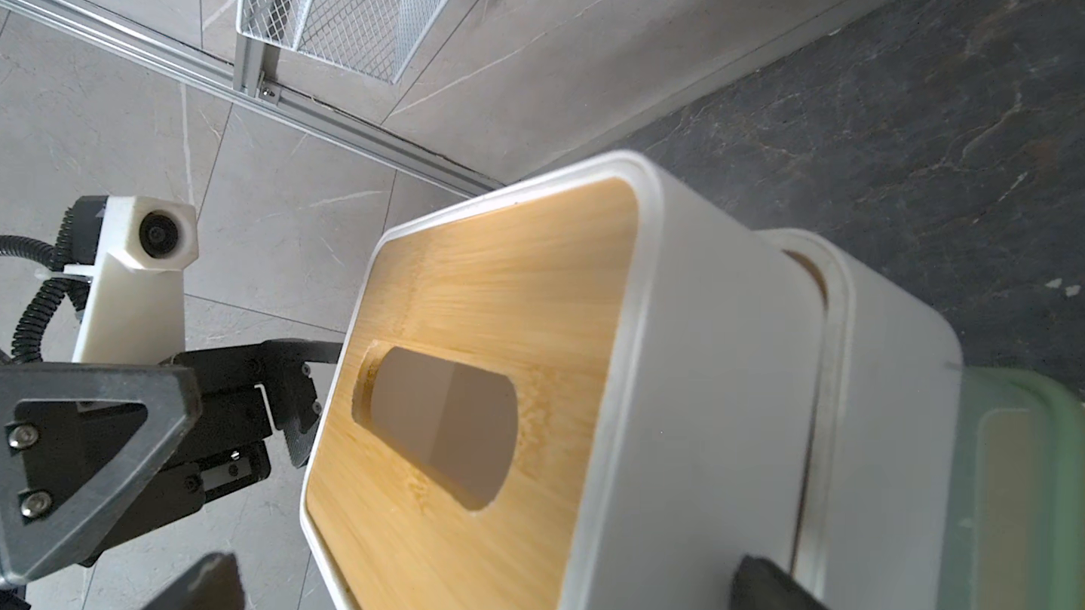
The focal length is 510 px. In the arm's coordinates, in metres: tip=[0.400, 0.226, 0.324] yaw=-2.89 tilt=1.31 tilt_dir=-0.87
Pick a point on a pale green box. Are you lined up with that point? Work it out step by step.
Pale green box: at (1018, 503)
Going straight down, the gripper lands at: (504, 580)
Offset right in the image ≈ 0.031 m
Offset up in the image ≈ 0.031 m
Image right, in the arm's axes = (cos(yaw), sin(yaw)) = (cos(-2.89), sin(-2.89)) = (-0.969, -0.249)
Image up, in the arm's axes = (-sin(yaw), cos(yaw)) = (0.249, -0.969)
Move = offset right × image right + offset up × image up = 0.031 × (-0.969, -0.249) + 0.031 × (0.249, -0.969) = (-0.022, -0.038) m
Goal = tip + move = (0.400, 0.226) + (-0.022, -0.038) = (0.378, 0.188) m
Distance to move = √((-0.022)² + (-0.038)²) = 0.044 m
Lined up (within 0.02 m)? 0.044 ≥ 0.02, so no
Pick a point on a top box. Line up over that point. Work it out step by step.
Top box: at (578, 386)
Going straight down, the gripper lands at: (504, 580)
Offset right in the image ≈ 0.025 m
Offset up in the image ≈ 0.028 m
Image right, in the arm's axes = (cos(yaw), sin(yaw)) = (cos(-2.89), sin(-2.89)) = (-0.969, -0.249)
Image up, in the arm's axes = (-sin(yaw), cos(yaw)) = (0.249, -0.969)
Move = offset right × image right + offset up × image up = 0.025 × (-0.969, -0.249) + 0.028 × (0.249, -0.969) = (-0.017, -0.033) m
Goal = tip + move = (0.400, 0.226) + (-0.017, -0.033) = (0.383, 0.193) m
Distance to move = √((-0.017)² + (-0.033)²) = 0.037 m
Lined up to begin with (within 0.02 m)? 0.037 ≥ 0.02, so no
